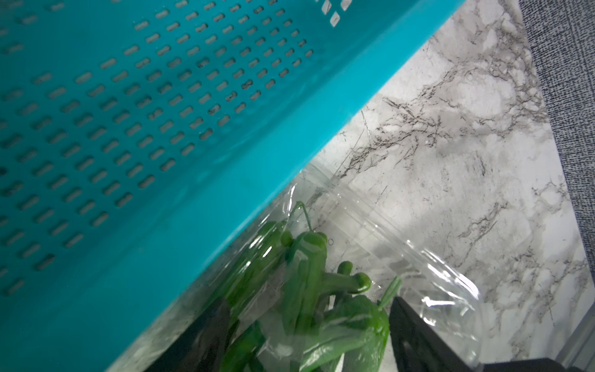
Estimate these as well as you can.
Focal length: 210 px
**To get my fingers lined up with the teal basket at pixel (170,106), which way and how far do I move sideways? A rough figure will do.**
From here, 83 mm to the left.

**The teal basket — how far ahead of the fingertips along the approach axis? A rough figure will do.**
Around 75 mm to go.

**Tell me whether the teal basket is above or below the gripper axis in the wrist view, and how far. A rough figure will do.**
Jog 72 mm up.

